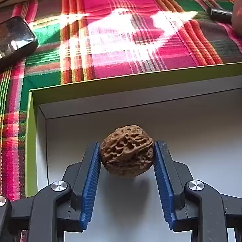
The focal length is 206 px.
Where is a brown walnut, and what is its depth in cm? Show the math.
Location: (127, 155)
Edges: (99, 151), (153, 150)
Apparent span = √((153 − 99)² + (151 − 150)²) = 54 px
Real span ≈ 2.9 cm
Depth = focal length × real span / apparent span = 206 × 2.9 / 54 = 11.1 cm
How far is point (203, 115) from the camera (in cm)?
15.2
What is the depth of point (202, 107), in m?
0.156
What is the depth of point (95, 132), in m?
0.142
